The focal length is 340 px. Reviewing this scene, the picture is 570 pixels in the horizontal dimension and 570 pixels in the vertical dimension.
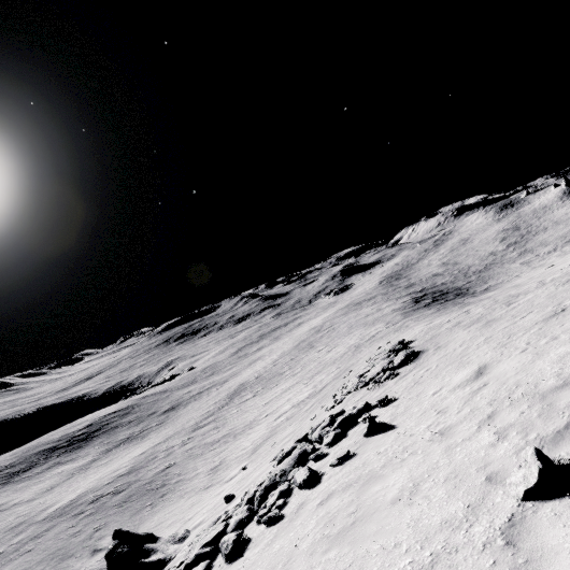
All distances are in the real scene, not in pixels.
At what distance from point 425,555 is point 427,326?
24.3 meters

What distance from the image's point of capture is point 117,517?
2215cm

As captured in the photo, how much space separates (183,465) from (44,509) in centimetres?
1506

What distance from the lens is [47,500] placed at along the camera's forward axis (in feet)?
104

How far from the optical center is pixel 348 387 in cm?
2065

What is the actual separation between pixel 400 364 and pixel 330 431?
7.64 metres

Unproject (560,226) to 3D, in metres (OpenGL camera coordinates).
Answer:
(53.44, 10.99, -71.37)

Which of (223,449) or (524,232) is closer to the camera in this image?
(223,449)

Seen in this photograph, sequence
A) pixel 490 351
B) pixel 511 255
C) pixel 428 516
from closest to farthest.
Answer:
pixel 428 516
pixel 490 351
pixel 511 255

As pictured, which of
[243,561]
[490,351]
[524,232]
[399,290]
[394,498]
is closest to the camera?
[394,498]

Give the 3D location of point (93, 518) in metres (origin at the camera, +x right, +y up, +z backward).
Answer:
(-13.83, -16.90, -23.13)

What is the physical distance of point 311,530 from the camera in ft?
24.2

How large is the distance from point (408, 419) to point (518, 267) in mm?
52891

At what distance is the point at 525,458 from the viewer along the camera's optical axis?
5.04m

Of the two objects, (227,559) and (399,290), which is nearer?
(227,559)

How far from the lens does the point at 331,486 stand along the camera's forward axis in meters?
8.99

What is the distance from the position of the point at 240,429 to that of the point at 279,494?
20894 mm

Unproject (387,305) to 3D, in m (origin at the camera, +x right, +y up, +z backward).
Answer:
(16.09, -3.63, -55.69)

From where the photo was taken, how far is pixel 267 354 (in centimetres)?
7111

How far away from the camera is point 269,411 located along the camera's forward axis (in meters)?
31.6

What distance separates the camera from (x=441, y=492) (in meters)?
6.02

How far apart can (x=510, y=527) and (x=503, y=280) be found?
5012 centimetres

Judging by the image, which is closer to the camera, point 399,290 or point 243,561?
point 243,561
